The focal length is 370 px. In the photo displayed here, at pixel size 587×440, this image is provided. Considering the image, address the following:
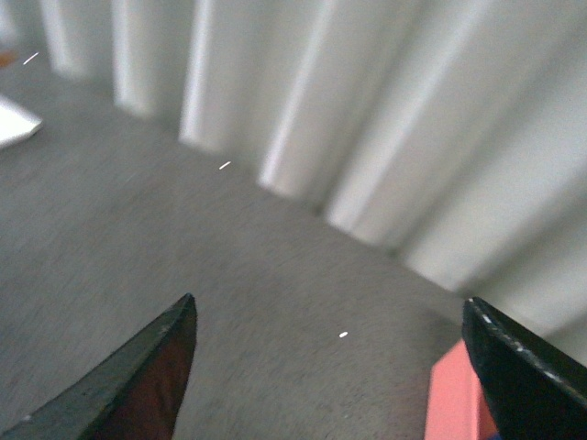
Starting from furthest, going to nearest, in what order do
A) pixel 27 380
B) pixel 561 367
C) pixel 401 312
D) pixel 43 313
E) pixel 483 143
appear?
1. pixel 401 312
2. pixel 483 143
3. pixel 43 313
4. pixel 27 380
5. pixel 561 367

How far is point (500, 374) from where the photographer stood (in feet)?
0.275

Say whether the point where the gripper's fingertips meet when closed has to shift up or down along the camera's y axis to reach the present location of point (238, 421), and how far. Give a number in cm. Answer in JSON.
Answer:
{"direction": "down", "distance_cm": 17.7}

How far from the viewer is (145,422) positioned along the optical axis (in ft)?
0.238

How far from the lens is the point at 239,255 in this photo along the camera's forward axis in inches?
20.36

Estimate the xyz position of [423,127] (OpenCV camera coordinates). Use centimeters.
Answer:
(16.6, -12.4, 46.6)

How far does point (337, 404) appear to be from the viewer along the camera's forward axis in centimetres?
40.7

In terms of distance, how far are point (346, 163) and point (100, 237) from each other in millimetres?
369

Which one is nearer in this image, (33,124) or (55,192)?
(55,192)

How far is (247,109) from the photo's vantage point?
1.977 feet

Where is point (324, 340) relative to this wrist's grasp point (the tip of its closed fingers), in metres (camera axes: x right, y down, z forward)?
(0.031, 0.124, 0.360)

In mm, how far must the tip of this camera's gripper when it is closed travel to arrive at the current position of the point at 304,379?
354

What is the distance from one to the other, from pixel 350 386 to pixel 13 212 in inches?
18.63

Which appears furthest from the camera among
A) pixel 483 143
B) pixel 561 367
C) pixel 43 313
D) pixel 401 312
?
pixel 401 312

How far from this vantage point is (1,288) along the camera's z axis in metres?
0.393

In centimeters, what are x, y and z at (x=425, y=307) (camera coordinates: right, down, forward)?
(19.9, 12.6, 55.0)

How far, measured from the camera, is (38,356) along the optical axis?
1.175ft

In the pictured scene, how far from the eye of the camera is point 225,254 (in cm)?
51.1

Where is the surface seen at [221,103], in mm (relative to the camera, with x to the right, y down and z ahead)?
(-117, -197, 590)

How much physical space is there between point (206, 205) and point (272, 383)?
0.285m

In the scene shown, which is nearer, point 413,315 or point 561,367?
point 561,367

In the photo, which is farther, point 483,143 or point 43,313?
point 483,143

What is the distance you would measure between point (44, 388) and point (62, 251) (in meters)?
0.166

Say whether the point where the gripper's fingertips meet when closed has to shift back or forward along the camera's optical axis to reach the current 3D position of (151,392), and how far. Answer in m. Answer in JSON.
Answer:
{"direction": "back", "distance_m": 0.027}

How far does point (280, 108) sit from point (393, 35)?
0.189m

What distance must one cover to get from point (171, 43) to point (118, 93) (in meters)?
0.156

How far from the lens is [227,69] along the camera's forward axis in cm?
54.9
